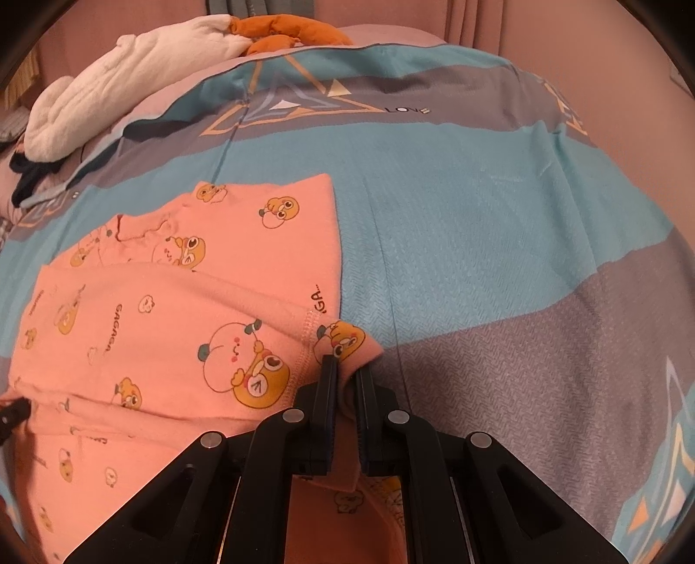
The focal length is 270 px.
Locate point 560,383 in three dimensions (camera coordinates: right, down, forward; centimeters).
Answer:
(11.1, 4.4, 10.1)

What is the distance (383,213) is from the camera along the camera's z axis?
16.9 centimetres

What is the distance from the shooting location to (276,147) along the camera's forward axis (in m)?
0.231

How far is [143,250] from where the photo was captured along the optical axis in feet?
0.527

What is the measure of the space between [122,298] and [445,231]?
0.217 m

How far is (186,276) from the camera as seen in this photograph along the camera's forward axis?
5.40 inches

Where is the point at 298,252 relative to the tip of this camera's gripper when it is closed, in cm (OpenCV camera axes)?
(-2.7, -6.1, 1.4)

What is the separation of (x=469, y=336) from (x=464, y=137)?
0.241 m

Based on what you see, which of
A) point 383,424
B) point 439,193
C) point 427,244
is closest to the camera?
point 383,424

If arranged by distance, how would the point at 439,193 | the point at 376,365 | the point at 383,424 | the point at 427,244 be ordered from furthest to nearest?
the point at 439,193 > the point at 427,244 > the point at 376,365 > the point at 383,424

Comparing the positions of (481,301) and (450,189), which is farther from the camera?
(450,189)

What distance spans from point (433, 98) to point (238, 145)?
0.286 m

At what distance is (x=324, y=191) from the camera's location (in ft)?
0.552

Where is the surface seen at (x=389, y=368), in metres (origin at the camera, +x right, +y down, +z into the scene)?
(0.019, 0.032, 0.117)

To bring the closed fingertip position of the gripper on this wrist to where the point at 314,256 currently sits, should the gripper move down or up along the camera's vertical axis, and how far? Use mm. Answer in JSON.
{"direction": "up", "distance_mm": 59}

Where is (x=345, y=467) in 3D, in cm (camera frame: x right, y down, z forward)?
(-0.1, 6.7, 9.1)

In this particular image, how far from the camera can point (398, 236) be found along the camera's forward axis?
15.8cm

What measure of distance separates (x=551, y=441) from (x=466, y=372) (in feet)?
0.199

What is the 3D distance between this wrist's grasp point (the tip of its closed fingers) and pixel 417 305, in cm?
4.8

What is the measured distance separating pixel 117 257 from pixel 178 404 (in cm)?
15.3

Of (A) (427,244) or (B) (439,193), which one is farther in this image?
(B) (439,193)

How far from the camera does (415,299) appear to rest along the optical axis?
0.444ft

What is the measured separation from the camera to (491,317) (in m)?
0.127

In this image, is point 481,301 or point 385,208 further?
point 385,208

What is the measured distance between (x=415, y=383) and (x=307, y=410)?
0.053 meters

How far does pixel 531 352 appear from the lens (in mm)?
115

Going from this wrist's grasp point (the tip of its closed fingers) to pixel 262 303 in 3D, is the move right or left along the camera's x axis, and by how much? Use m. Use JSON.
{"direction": "left", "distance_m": 0.042}
